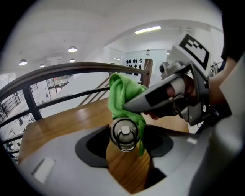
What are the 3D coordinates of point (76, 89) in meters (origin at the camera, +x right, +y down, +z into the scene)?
(-1.379, -0.235, 1.402)

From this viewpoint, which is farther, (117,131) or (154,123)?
(154,123)

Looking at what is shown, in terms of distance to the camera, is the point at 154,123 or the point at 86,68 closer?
the point at 154,123

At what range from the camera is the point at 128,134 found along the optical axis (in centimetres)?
9.1

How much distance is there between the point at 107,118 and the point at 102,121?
0.028 metres

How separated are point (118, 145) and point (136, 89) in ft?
0.340

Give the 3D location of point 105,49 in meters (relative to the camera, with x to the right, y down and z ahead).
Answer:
(-0.864, -2.319, 2.217)

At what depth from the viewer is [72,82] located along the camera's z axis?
50.40 inches

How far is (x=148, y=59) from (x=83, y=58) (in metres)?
4.854

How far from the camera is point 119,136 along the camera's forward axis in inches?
3.48

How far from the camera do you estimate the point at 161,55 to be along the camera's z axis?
6.683 ft

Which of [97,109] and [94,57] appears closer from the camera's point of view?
[97,109]

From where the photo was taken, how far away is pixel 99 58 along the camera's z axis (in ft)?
8.149

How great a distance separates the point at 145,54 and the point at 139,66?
2.467 ft

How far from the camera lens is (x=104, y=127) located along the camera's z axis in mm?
94

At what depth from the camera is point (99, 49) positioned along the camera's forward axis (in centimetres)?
223.2

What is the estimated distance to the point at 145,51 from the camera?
244.0cm
